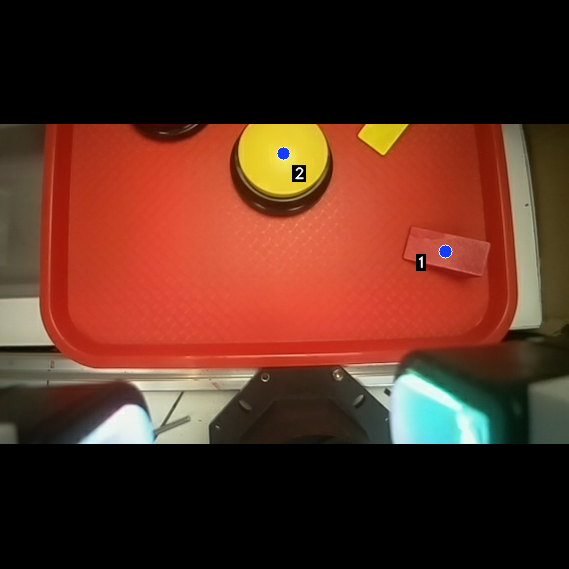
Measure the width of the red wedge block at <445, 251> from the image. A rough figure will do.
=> 3 centimetres
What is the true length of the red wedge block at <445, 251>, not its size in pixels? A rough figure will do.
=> 7 centimetres
